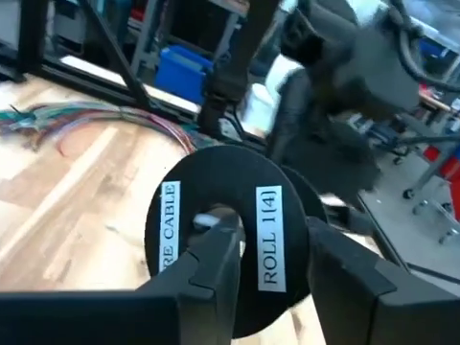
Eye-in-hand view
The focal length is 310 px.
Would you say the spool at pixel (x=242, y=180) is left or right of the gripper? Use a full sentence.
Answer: In the photo, the spool at pixel (x=242, y=180) is found to the left of the gripper.
